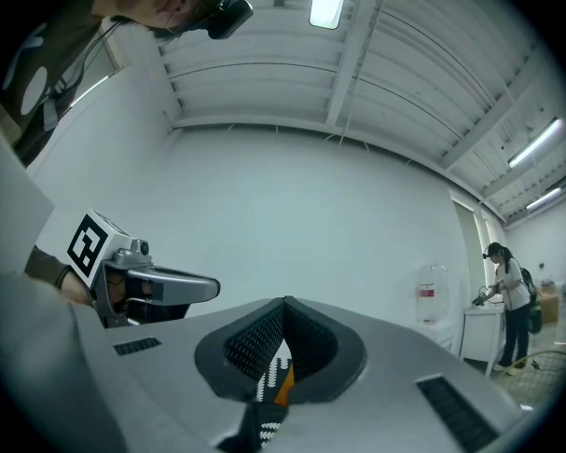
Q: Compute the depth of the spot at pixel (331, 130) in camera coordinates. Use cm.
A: 100.5 cm.
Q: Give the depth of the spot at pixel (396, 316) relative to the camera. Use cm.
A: 75.5 cm.
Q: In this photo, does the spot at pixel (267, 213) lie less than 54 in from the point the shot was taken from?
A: Yes.
